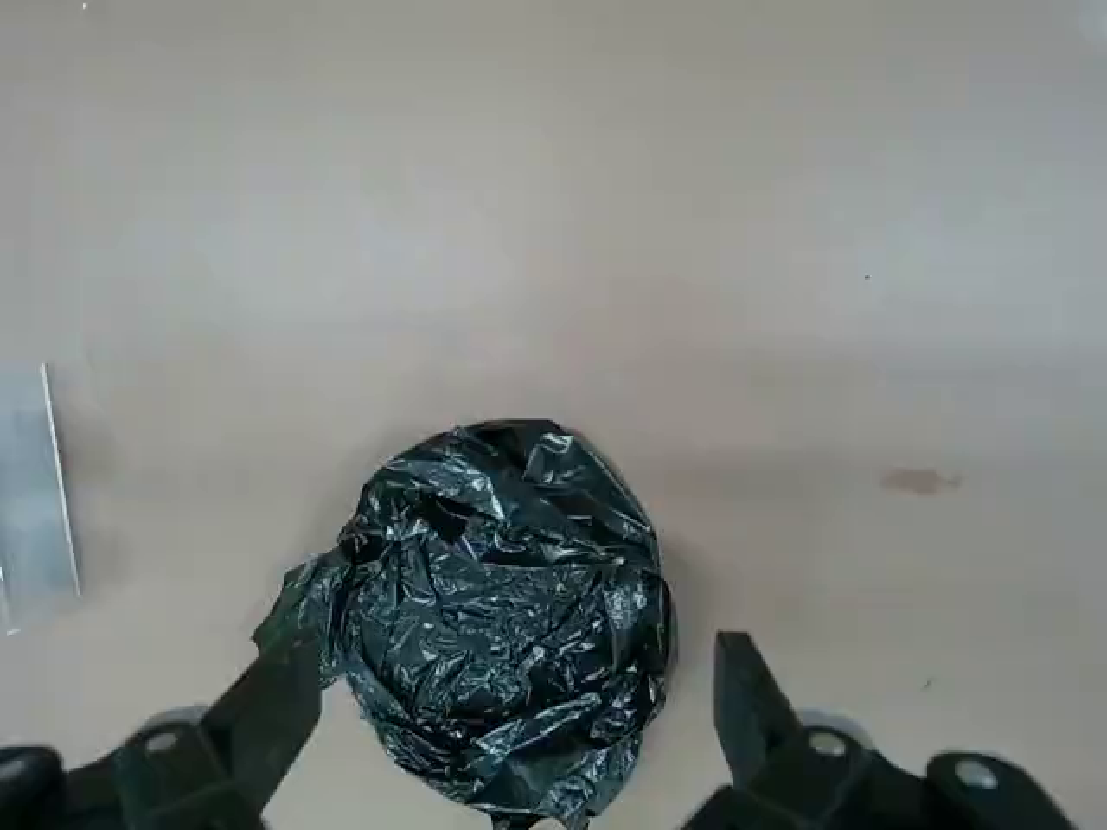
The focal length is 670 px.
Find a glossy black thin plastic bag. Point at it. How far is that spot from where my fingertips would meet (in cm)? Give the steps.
Where the fingertips would meet: pixel (521, 642), depth ≈ 15.6 cm
Glossy black thin plastic bag: pixel (490, 606), depth ≈ 63.1 cm
Ahead = object depth − fingertip depth = 63.1 − 15.6 = 47.5 cm
Right of the fingertips ≈ -5.4 cm
Down from the fingertips ≈ 12.0 cm
Distance = √(ahead² + right² + down²) = √(47.5² + (-5.4)² + 12.0²) = 49.3 cm
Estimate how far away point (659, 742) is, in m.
0.67
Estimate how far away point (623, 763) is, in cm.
61.0
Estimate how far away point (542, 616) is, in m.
0.64
